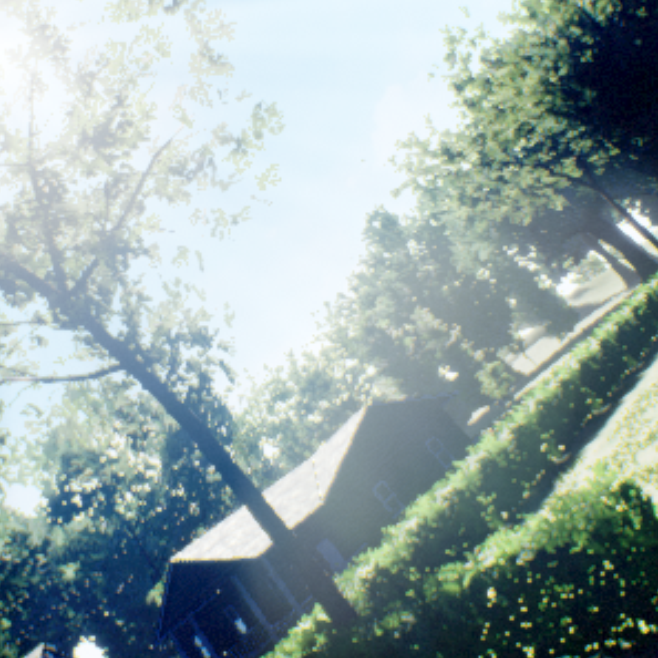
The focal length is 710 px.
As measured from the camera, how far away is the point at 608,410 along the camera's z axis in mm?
33021

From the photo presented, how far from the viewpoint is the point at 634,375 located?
120 feet

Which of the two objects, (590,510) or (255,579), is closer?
(590,510)

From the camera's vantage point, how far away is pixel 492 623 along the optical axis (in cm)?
1250

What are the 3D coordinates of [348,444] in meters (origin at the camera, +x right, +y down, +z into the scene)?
(0.62, 5.15, 35.09)

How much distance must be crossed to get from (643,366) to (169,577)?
957 inches

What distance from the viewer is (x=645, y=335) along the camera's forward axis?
135 feet

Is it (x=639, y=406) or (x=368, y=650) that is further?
(x=639, y=406)

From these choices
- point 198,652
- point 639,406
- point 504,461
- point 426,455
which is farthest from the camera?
point 198,652

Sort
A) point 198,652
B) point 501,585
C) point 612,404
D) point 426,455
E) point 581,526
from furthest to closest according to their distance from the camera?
point 198,652 → point 426,455 → point 612,404 → point 501,585 → point 581,526

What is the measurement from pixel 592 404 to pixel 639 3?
23.6 meters

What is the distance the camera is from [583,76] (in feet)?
141

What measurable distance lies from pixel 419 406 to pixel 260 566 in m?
11.8

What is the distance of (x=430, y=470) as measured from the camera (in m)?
37.8

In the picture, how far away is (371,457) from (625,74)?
96.4ft

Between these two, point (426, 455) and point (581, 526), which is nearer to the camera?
point (581, 526)

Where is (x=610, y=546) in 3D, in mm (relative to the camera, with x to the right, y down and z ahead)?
(3745, 2873, 11109)

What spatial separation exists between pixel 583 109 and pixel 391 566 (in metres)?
31.6

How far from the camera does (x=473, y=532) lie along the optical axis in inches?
1036

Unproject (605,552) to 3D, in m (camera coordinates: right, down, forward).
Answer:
(3.70, 2.98, 11.16)

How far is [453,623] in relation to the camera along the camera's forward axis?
1294 centimetres

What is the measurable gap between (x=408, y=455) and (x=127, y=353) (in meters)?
20.6

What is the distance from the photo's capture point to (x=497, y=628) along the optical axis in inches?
491
